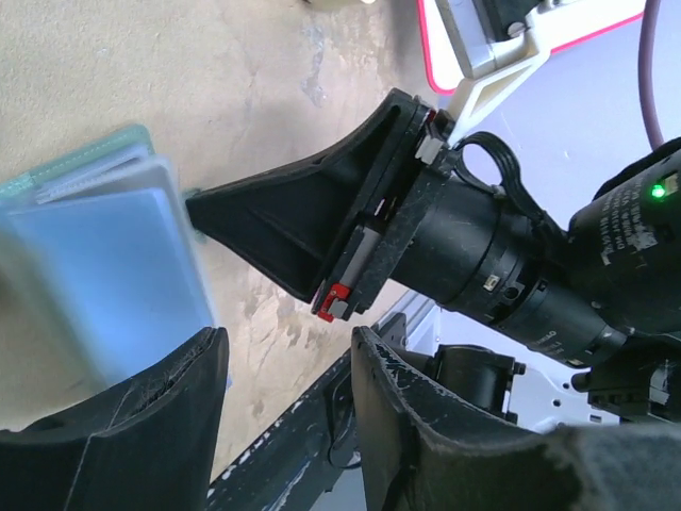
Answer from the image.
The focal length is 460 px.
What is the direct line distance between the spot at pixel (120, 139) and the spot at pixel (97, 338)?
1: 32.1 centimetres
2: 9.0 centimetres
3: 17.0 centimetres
2
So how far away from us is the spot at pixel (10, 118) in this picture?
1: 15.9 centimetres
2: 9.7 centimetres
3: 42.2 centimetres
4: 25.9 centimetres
1
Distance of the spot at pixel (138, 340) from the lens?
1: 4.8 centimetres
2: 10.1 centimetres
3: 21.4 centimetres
3
